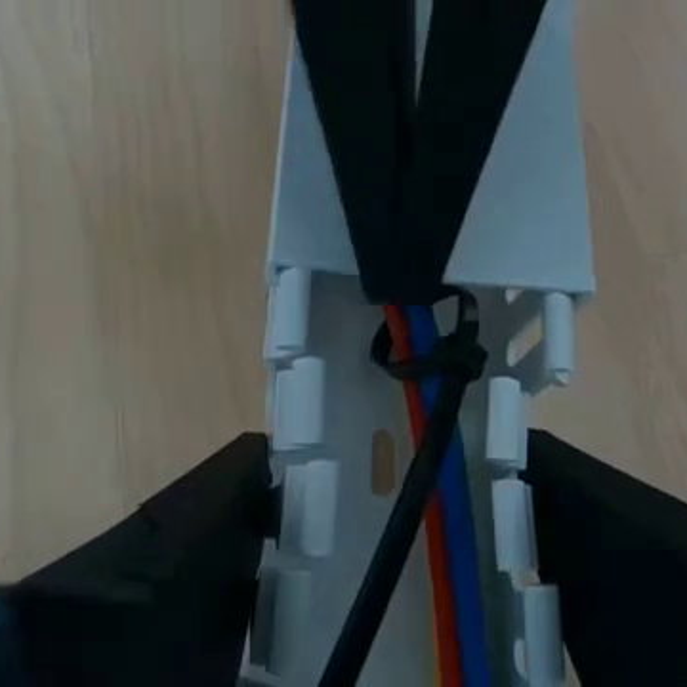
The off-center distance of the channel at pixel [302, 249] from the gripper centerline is 1.7 cm left.
